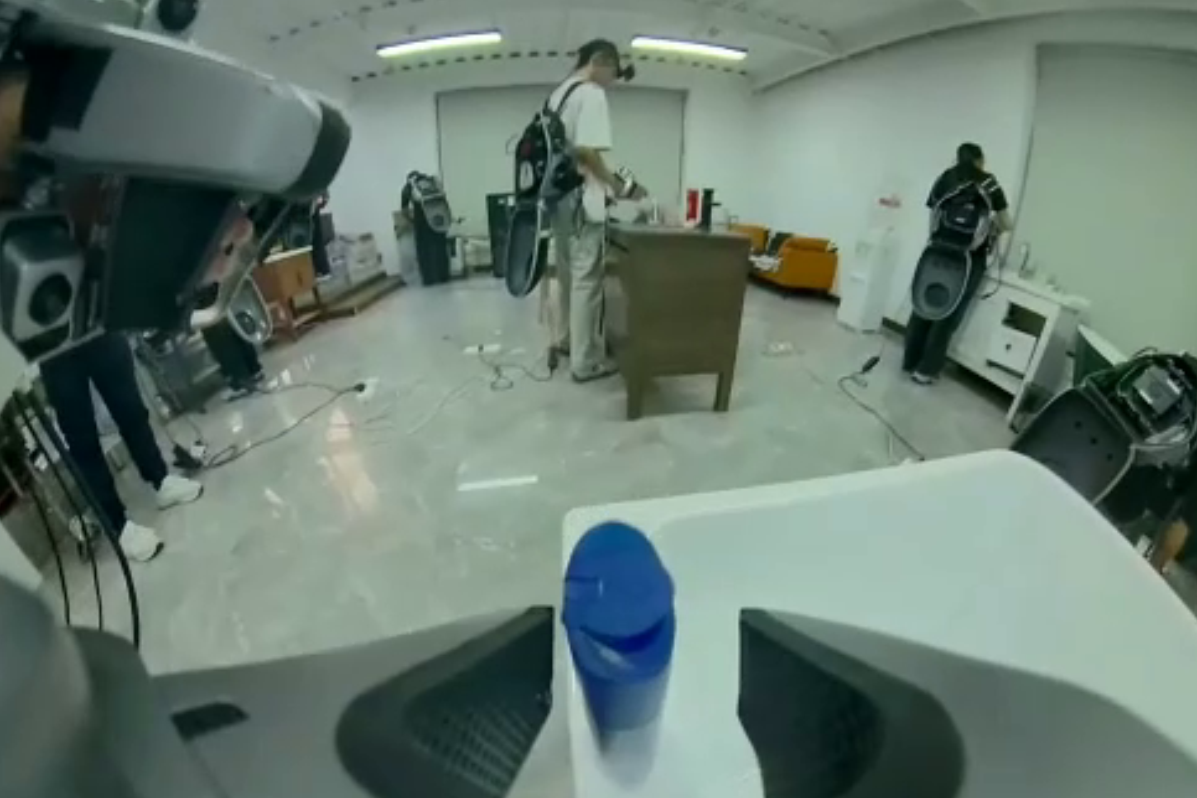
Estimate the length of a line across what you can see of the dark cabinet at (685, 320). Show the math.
Physical span ≈ 47.2 cm
Edge pixels: (623, 320), (739, 320)
Span in pixels = 739 - 623 = 116 px
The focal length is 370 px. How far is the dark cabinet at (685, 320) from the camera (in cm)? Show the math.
Distance from the camera = focal length × physical span / span in pixels = 370 × 47.2 / 116 = 150.6 cm
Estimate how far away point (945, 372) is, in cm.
228.9
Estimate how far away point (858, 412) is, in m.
1.775
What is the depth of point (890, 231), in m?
2.571
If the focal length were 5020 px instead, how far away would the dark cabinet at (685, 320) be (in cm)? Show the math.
Distance from the camera = focal length × physical span / span in pixels = 5020 × 47.2 / 116 = 2042.6 cm
